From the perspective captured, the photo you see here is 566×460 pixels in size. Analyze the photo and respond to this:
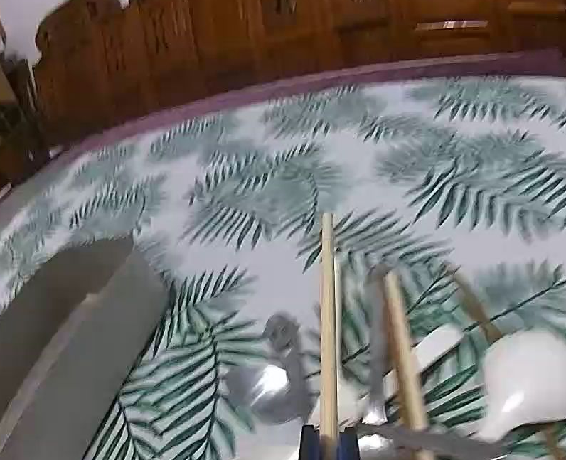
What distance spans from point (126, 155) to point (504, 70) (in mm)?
826

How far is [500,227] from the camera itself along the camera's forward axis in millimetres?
269

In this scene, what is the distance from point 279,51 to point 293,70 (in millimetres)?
78

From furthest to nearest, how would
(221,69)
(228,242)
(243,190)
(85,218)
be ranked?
(221,69), (85,218), (243,190), (228,242)

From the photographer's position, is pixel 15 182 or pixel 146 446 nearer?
pixel 146 446

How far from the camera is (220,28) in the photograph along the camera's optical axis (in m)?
1.349

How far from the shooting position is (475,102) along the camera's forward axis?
1.536 ft

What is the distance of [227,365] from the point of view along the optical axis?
244 millimetres

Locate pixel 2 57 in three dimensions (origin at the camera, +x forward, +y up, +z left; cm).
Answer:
(176.7, 95.8, 140.5)

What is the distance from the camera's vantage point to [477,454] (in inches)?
5.63

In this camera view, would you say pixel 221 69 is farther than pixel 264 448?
Yes

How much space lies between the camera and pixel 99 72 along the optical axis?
1.631 metres

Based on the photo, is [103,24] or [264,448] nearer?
[264,448]

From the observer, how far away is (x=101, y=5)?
150.1 cm

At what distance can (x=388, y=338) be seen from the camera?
217 mm

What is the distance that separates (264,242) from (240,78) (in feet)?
3.830

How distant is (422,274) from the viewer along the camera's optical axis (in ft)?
0.836

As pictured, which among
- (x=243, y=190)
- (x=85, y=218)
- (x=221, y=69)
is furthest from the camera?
(x=221, y=69)

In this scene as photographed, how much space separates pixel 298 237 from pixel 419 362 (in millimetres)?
156

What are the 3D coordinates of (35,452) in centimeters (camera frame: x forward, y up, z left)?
(18.9, -11.0, 14.0)

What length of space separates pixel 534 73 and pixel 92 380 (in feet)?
3.327

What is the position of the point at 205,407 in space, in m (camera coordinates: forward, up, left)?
(0.223, -0.095, 0.044)

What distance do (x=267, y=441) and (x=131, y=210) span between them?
14.90 inches
